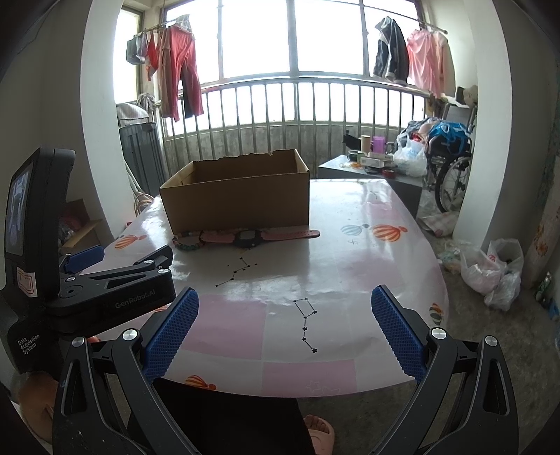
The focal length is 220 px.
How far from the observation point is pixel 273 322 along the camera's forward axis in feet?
0.752

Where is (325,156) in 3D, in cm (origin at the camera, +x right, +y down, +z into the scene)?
(35.1, -65.8, 182.7)

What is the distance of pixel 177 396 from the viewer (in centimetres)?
14.9

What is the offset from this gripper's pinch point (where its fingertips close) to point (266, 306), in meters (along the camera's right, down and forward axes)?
(-0.025, 0.056, 0.122)

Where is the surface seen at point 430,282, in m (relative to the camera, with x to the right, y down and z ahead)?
(0.217, 0.078, 0.265)

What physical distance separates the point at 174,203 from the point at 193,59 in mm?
1649

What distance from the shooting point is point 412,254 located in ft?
1.044

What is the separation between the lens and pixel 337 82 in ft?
4.801

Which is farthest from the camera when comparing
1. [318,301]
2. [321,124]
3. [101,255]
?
[321,124]

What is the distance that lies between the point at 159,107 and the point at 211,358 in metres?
2.299

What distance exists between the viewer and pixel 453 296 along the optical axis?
2.253ft

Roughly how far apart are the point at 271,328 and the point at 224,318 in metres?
0.059

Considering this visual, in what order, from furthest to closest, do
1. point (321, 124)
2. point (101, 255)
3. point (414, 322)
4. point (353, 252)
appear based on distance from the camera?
point (321, 124) → point (353, 252) → point (101, 255) → point (414, 322)

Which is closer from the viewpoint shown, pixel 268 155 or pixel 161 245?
pixel 161 245

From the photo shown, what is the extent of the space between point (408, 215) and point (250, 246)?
0.357 metres

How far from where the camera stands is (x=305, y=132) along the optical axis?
1728 mm

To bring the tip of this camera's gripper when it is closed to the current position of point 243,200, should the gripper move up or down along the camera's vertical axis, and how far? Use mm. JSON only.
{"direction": "up", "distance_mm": 89}

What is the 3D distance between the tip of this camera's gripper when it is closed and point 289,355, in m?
0.110

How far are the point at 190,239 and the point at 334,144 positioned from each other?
170.0 centimetres

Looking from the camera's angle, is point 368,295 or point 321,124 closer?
point 368,295

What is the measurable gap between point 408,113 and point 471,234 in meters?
1.314

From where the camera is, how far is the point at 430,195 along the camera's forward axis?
1.258 metres

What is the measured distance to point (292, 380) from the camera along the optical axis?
16.7 cm

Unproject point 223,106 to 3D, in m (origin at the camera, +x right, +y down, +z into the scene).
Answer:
(-0.549, -1.095, 1.619)

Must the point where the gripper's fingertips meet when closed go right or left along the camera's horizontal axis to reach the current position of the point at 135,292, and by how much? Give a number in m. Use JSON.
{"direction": "left", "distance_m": 0.079}

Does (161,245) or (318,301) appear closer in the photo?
(318,301)

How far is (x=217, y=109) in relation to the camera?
163.0 cm
